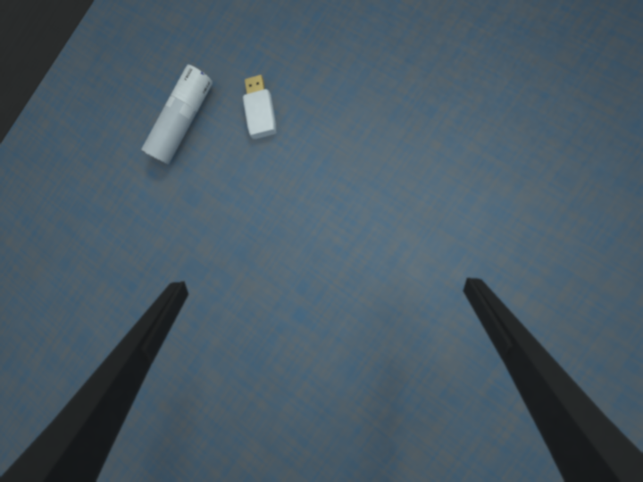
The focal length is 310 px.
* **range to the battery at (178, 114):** 20.5 cm
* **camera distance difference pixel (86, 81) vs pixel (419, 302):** 5.1 cm
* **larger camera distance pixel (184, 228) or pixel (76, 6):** pixel (76, 6)
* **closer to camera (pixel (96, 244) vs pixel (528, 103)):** pixel (528, 103)
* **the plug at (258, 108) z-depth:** 20.5 cm
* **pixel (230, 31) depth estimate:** 22.2 cm
